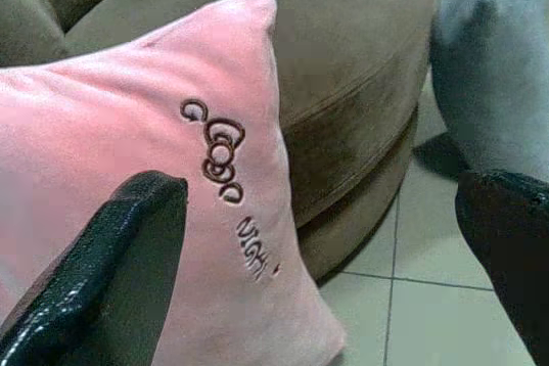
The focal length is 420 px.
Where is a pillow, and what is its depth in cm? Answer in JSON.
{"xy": [493, 64], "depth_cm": 48.2}
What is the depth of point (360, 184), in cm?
52.4
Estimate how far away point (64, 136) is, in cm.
20.4
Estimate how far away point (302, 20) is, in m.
0.416
